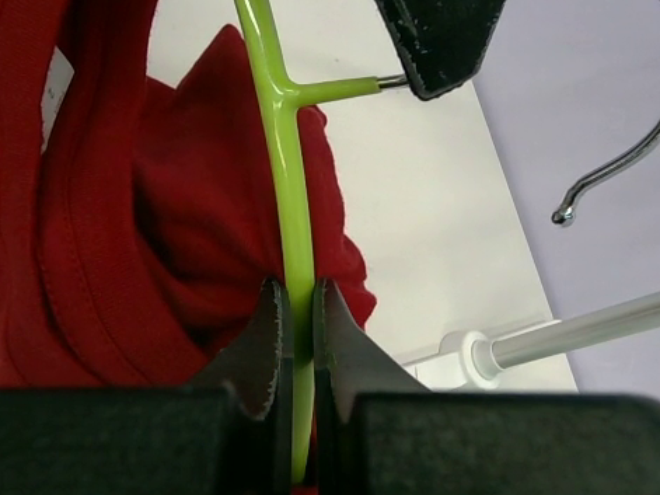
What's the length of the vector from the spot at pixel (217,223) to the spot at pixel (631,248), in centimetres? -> 60.2
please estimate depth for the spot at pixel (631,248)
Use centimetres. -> 62.2
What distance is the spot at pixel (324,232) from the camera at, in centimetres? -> 14.3
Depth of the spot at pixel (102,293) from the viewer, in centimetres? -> 13.5
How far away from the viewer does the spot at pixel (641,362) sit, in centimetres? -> 61.9
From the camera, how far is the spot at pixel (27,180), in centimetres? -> 13.1
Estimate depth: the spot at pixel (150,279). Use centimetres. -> 13.7
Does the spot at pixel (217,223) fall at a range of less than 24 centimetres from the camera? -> Yes.
